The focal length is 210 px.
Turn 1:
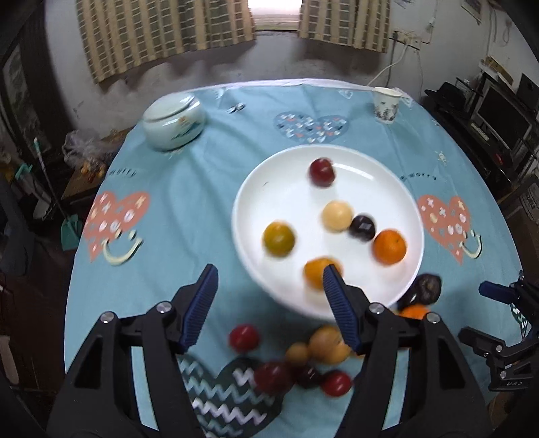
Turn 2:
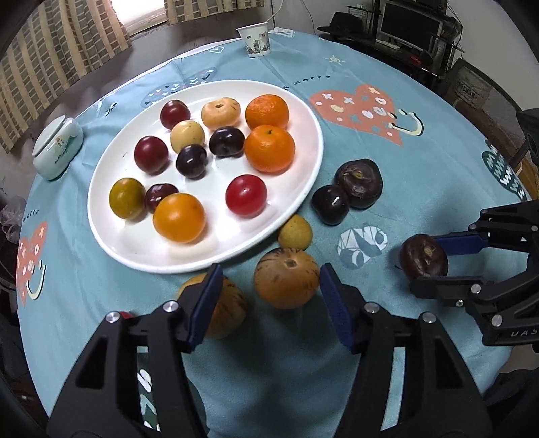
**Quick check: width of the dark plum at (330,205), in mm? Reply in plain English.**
Best guess: 28 mm.

